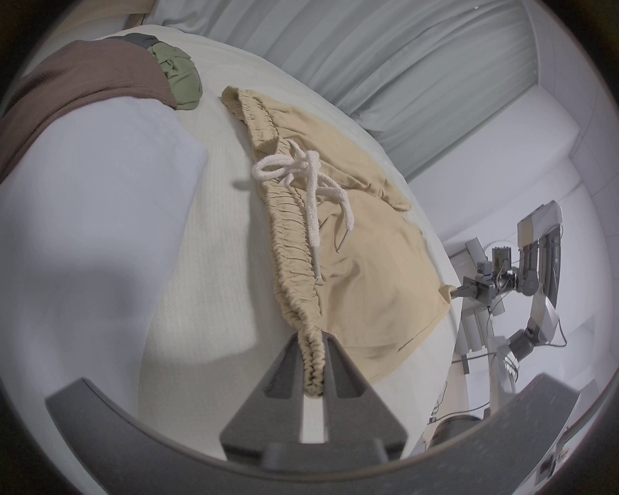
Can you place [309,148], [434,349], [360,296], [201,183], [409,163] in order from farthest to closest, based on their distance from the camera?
1. [409,163]
2. [434,349]
3. [309,148]
4. [360,296]
5. [201,183]

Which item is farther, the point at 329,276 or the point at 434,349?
the point at 434,349

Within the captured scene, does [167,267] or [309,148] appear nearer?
[167,267]

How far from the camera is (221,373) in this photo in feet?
0.198

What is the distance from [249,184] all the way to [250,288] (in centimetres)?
8.5

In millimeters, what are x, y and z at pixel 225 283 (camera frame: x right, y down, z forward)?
(-45, 19, 83)

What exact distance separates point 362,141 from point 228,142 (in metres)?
0.700

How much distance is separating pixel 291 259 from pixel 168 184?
0.080 m

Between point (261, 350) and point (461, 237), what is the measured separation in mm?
2706

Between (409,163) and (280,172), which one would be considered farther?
(409,163)

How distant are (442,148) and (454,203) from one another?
0.639 meters

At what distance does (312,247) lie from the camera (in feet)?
0.346

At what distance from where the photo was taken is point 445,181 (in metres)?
1.507

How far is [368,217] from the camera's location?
200 millimetres

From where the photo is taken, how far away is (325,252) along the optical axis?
12.3 cm

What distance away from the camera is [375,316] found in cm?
13.2

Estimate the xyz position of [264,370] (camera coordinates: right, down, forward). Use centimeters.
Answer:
(-2.3, 6.3, 7.3)

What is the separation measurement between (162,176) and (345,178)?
17.5cm

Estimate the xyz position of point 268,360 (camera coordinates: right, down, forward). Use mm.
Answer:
(-22, 60, 77)

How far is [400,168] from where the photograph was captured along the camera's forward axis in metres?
1.677

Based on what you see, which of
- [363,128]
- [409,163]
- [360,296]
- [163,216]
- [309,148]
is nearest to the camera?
[163,216]

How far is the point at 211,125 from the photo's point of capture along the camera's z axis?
12.9 centimetres

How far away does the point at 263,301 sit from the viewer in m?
0.092
